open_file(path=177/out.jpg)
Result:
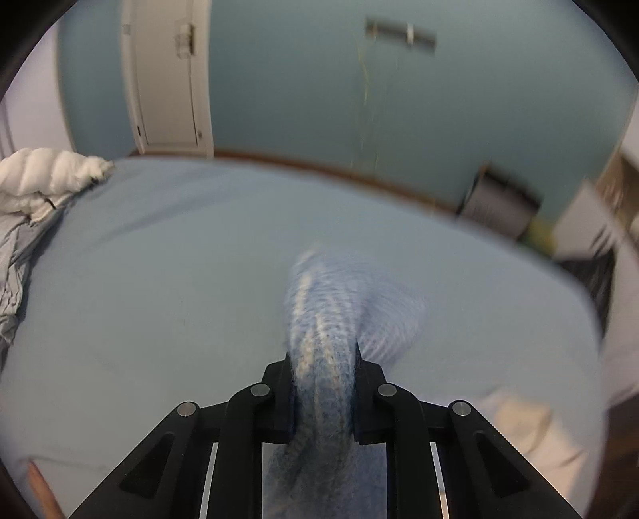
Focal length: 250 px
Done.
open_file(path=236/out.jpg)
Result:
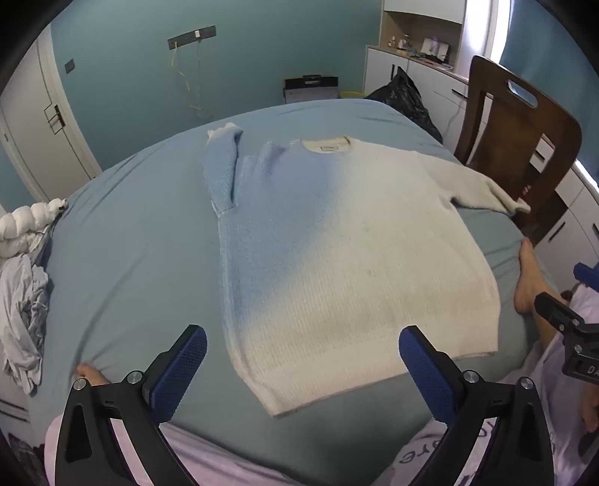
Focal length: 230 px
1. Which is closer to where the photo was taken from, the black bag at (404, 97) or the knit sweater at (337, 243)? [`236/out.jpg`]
I'd say the knit sweater.
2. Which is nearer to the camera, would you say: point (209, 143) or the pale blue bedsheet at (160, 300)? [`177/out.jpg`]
The pale blue bedsheet at (160, 300) is closer.
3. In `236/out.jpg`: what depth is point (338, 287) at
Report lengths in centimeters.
Estimated at 40.2 cm.
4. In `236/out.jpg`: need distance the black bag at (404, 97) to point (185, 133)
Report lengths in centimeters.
I get 125.1 cm.
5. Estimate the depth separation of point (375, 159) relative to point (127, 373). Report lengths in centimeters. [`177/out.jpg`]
Just about 99.0 cm.
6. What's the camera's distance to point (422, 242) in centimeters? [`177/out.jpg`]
Roughly 49.4 cm.
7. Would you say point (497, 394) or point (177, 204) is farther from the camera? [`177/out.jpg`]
My answer is point (177, 204).
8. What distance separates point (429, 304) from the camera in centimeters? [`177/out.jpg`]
It's about 40.3 cm away.
